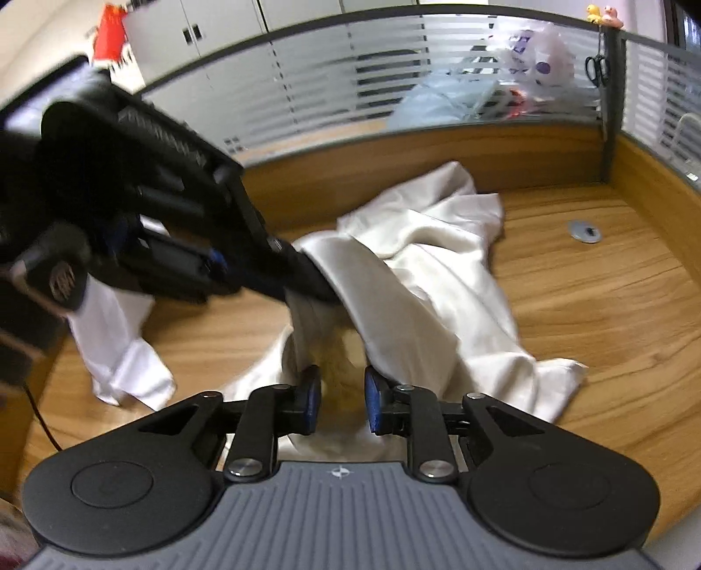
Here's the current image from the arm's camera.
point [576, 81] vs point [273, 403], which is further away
Point [576, 81]
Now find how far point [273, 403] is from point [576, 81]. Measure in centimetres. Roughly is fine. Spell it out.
Sixty-seven centimetres
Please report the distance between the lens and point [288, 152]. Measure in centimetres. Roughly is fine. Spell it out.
Fifty-two centimetres
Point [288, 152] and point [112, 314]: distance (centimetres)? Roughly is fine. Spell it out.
Forty centimetres
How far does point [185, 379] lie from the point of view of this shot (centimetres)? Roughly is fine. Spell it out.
Forty-one centimetres
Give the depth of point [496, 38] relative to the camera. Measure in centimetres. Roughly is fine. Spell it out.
Thirty-six centimetres
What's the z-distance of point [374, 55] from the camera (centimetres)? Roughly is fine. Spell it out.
Forty-one centimetres
